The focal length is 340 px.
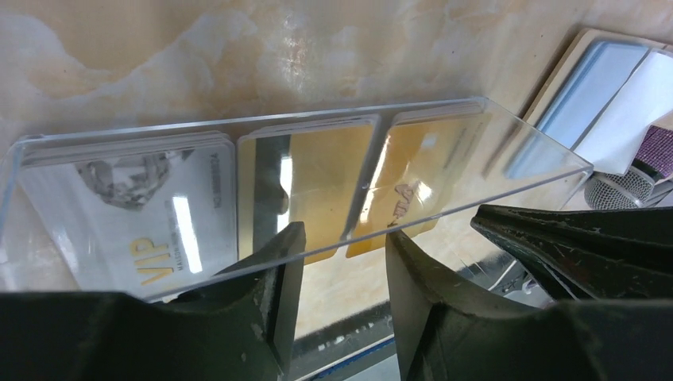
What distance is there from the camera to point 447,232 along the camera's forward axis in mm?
277

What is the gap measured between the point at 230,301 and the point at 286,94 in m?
0.078

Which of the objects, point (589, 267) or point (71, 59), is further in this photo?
point (589, 267)

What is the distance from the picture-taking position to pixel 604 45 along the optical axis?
179 mm

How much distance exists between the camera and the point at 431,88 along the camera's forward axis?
155mm

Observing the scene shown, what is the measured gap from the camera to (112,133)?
0.104 meters

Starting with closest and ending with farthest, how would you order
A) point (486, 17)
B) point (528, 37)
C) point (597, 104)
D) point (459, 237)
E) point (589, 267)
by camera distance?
point (589, 267)
point (486, 17)
point (528, 37)
point (597, 104)
point (459, 237)

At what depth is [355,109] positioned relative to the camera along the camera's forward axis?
14.2 cm

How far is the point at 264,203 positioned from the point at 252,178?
1.5 centimetres

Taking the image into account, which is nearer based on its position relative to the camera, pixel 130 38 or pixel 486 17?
pixel 130 38

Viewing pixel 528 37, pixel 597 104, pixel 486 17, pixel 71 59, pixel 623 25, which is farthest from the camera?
pixel 597 104

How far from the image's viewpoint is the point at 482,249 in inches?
13.66

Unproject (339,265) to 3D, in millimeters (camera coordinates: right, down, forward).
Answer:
(2, 50, 228)

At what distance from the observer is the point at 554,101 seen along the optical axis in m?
0.200

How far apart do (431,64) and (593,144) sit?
7.75 inches

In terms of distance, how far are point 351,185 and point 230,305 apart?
0.103 metres

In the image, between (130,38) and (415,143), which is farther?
(415,143)

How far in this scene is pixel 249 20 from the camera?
0.330ft

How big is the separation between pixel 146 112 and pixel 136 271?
2.66 inches

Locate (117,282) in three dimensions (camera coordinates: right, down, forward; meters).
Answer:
(-0.087, 0.037, 0.136)

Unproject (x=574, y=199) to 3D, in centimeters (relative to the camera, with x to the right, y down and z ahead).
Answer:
(26.8, 1.0, 38.0)

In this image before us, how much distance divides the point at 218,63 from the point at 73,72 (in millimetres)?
37

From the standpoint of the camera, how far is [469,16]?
13.7 centimetres
